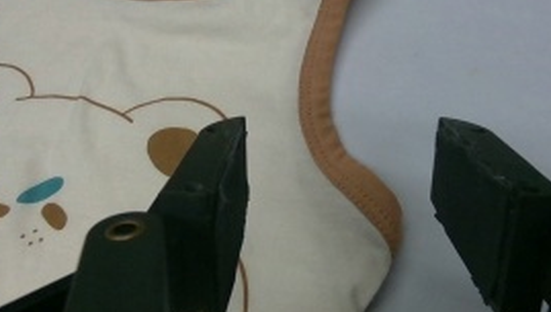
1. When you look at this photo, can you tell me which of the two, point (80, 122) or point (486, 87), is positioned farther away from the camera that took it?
point (80, 122)
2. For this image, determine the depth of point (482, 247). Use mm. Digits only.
78
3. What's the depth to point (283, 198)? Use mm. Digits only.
154
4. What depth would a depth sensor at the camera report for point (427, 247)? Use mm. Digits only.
137
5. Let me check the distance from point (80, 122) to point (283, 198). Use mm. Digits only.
96
